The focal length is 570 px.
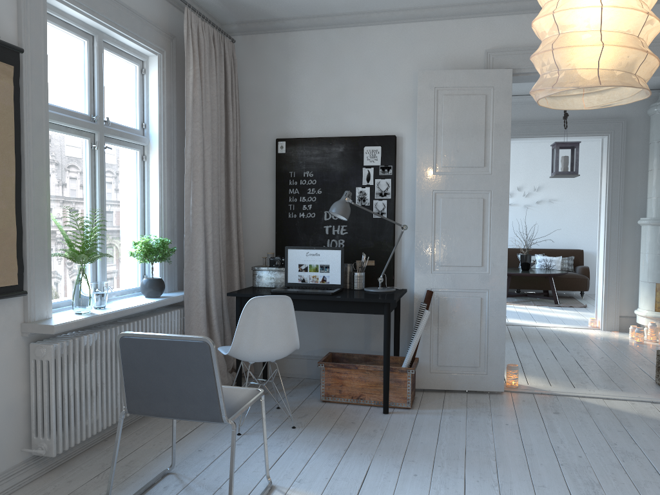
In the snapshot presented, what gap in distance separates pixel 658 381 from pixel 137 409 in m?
4.01

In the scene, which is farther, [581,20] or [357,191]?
[357,191]

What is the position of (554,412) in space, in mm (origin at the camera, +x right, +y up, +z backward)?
(1489, -1027, -3789)

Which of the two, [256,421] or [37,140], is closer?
[37,140]

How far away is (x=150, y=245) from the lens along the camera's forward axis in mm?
3612

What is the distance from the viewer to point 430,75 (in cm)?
411

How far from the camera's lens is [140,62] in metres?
3.79

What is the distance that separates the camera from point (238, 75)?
15.2 feet

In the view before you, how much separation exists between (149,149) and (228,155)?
2.19 ft

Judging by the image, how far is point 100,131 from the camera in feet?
11.0

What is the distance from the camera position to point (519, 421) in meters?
3.62

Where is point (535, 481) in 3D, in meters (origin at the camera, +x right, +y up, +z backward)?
(0.99, -1.08, -2.76)

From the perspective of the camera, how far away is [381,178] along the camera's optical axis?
4.34 m

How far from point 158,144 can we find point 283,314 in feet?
4.89

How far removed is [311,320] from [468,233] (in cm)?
141

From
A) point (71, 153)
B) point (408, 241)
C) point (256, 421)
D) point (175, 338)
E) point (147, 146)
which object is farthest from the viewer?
point (408, 241)

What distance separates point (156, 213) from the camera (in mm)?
3874

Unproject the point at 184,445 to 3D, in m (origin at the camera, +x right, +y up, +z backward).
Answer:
(-0.81, -1.04, -3.17)

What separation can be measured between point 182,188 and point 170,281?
696 mm

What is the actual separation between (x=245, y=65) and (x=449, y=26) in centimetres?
161

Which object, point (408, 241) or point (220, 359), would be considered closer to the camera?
point (220, 359)

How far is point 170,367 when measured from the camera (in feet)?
7.38

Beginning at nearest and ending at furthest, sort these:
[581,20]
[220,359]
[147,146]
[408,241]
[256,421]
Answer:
[581,20]
[256,421]
[147,146]
[220,359]
[408,241]
